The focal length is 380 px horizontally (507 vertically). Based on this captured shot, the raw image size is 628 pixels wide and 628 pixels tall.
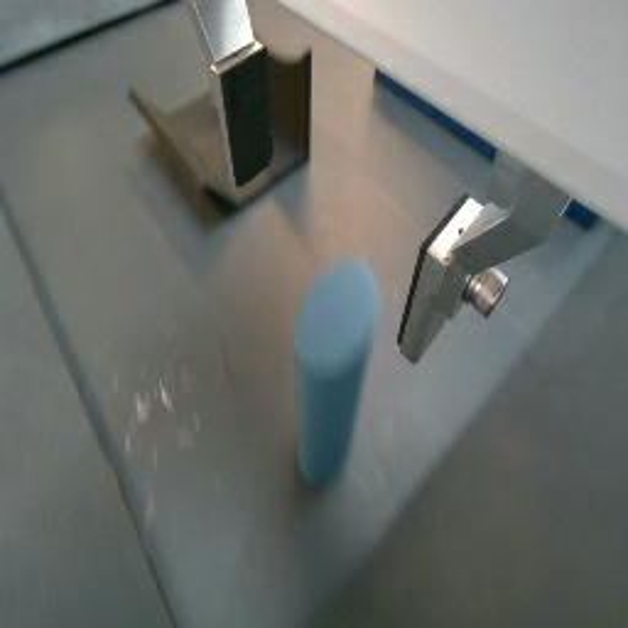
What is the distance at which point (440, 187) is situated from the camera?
1.073ft

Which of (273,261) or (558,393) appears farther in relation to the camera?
(273,261)

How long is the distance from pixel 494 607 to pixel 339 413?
0.08m

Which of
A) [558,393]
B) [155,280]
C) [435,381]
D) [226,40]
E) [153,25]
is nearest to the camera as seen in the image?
[226,40]

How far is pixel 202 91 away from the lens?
1.275 feet

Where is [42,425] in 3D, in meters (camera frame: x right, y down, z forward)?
(-0.141, 0.045, 0.203)

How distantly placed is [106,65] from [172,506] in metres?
0.37

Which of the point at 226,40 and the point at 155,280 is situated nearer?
the point at 226,40

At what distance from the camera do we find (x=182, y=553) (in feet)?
0.67

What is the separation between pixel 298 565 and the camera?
0.20 metres

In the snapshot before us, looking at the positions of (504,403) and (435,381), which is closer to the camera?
(504,403)

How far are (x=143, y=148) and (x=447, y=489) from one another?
0.33m

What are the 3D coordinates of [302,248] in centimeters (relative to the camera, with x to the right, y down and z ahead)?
(-0.3, -3.8, 29.6)

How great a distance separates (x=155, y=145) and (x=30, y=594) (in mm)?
283

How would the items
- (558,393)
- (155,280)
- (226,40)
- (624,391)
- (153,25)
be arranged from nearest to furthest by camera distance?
(226,40) → (624,391) → (558,393) → (155,280) → (153,25)

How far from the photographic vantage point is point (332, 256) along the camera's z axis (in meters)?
0.29

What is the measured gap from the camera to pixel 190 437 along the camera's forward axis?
0.23m

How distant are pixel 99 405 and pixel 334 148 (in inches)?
9.73

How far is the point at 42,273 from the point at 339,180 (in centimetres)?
24.0

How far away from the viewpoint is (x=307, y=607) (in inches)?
7.58

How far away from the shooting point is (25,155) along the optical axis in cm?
34.5

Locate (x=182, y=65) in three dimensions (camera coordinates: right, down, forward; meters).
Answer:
(-0.134, -0.202, 0.411)

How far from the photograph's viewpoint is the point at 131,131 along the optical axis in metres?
0.36
